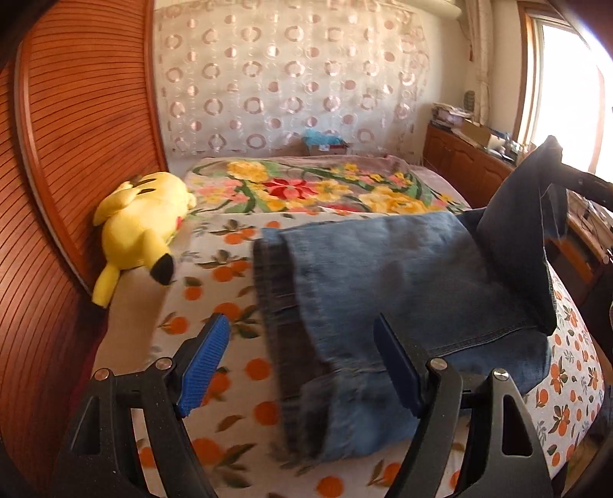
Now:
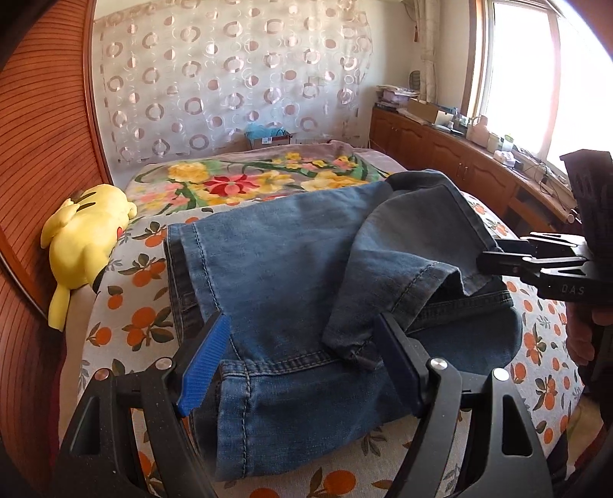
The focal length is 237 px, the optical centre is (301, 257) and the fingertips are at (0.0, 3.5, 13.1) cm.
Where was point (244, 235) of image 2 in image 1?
[342, 248]
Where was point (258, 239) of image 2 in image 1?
[353, 254]
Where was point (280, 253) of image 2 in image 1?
[372, 268]
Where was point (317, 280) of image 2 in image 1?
[402, 296]
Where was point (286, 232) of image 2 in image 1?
[376, 250]
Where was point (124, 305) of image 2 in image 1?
[203, 297]
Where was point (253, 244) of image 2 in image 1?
[350, 257]
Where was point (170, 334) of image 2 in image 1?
[255, 331]
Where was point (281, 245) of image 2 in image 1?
[372, 261]
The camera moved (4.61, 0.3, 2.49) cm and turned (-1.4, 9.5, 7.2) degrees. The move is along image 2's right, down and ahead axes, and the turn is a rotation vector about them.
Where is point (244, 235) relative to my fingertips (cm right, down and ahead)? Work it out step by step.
Same point in image 1: (342, 248)
Lens distortion: small
Corrected for the turn = (342, 248) rotated by (1.4, -9.5, -7.2) degrees = (301, 240)
Shift in x = 301 - 244 = 57 px
Pixels from centre = 301 - 301 = 0 px
Depth = (focal length * move right - pixels from centre * move ahead) / shift = (237 * 4.61 - 0 * 2.49) / 57 = (1092.57 - 0) / 57 = 1092.57 / 57 = 19.2 cm
Right of the camera = (x - centre x) * depth / focal length = (244 - 301) * 19.2 / 237 = -4.6 cm
Down from the camera = (y - centre y) * depth / focal length = (235 - 257) * 19.2 / 237 = -1.8 cm
Offset = (right, down, depth) - fingertips = (-4.6, -1.8, 19.2) - (0.0, 3.5, 13.1) = (-4.6, -5.3, 6.1) cm
Would the fingertips close on that exact spot? no
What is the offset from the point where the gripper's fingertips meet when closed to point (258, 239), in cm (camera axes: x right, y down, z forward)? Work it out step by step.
Same point in image 1: (353, 254)
Lens distortion: small
Corrected for the turn = (353, 254) rotated by (1.4, -9.5, -7.2) degrees = (312, 244)
Shift in x = 312 - 258 = 54 px
Pixels from centre = 312 - 301 = 11 px
Depth = (focal length * move right - pixels from centre * move ahead) / shift = (237 * 4.61 - 11 * 2.49) / 54 = (1092.57 - 27.39) / 54 = 1065.18 / 54 = 19.7 cm
Right of the camera = (x - centre x) * depth / focal length = (258 - 301) * 19.7 / 237 = -3.6 cm
Down from the camera = (y - centre y) * depth / focal length = (239 - 257) * 19.7 / 237 = -1.5 cm
Offset = (right, down, depth) - fingertips = (-3.6, -1.5, 19.7) - (0.0, 3.5, 13.1) = (-3.6, -5.0, 6.6) cm
Would the fingertips close on that exact spot? no
